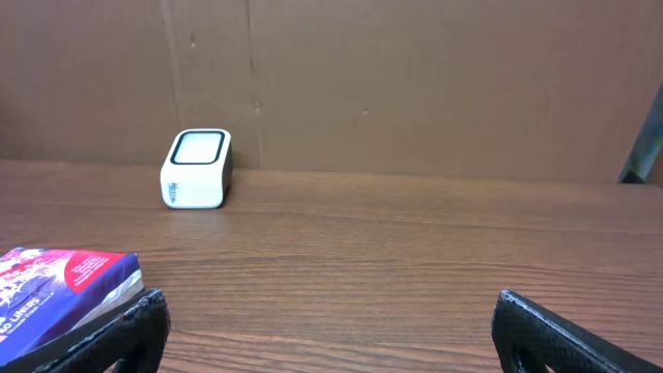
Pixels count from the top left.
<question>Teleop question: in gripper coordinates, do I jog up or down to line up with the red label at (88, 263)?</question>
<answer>Down.</answer>
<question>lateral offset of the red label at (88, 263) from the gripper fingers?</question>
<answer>Left by 21.7 centimeters.</answer>
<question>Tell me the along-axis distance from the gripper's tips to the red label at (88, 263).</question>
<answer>17.0 centimeters.</answer>
